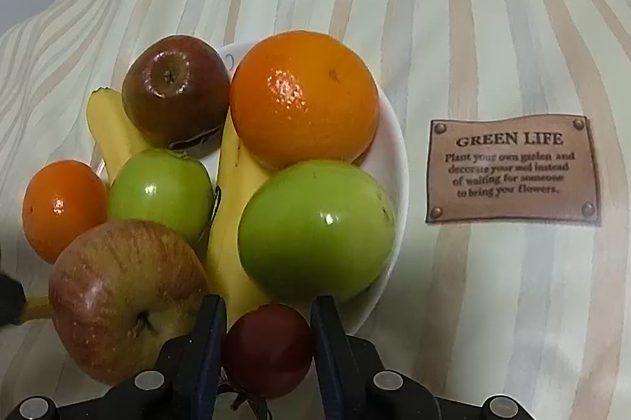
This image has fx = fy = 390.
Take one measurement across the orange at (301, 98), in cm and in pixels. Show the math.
Physical size ~ 6.1 cm
Edge pixels: (230, 105), (376, 91)
Size in pixels = sqrt((376 - 230)**2 + (105 - 91)**2) = 147 px
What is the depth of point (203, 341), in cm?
9.5
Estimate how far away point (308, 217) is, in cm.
12.6
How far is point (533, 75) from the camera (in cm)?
14.4
